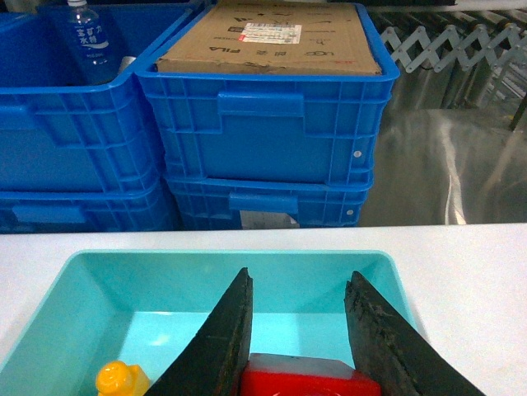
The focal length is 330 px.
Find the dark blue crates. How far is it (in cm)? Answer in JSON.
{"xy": [263, 133], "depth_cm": 43.0}
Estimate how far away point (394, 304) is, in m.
0.290
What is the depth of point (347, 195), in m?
0.483
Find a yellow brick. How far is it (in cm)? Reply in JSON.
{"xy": [122, 380], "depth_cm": 27.3}
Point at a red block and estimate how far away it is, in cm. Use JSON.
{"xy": [300, 382], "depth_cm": 7.0}
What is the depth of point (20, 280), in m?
0.427
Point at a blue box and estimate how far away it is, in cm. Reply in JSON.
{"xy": [67, 285], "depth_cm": 31.0}
